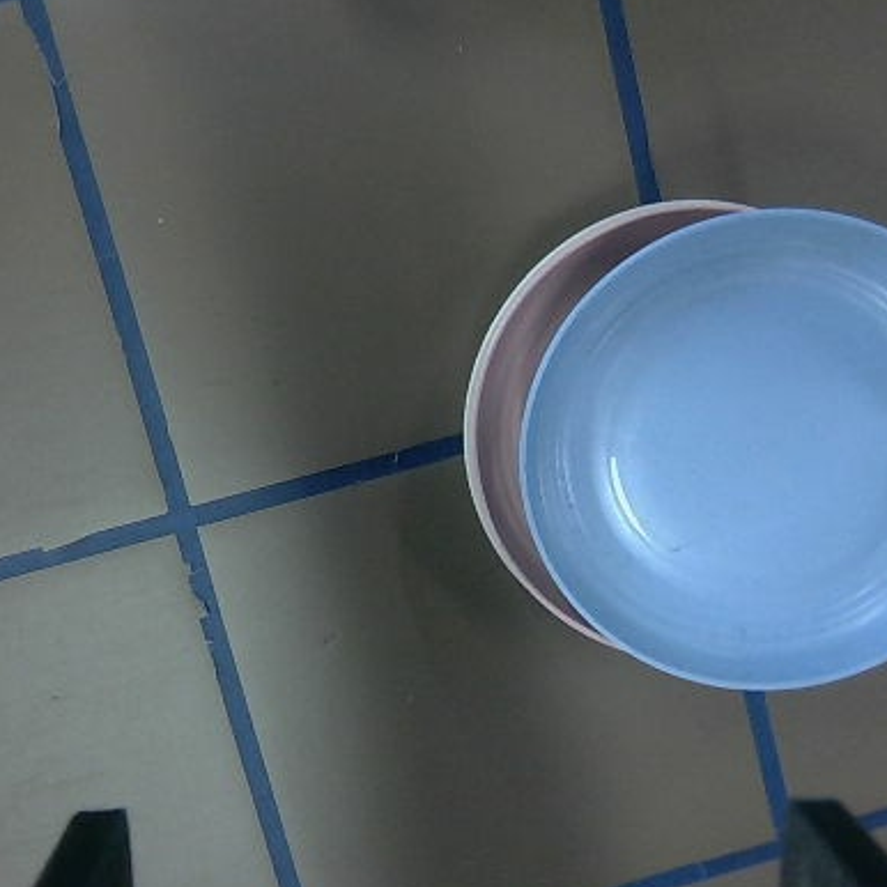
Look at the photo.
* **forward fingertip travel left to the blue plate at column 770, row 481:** 284mm
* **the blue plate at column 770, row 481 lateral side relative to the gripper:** right
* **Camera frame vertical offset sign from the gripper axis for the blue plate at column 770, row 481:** up
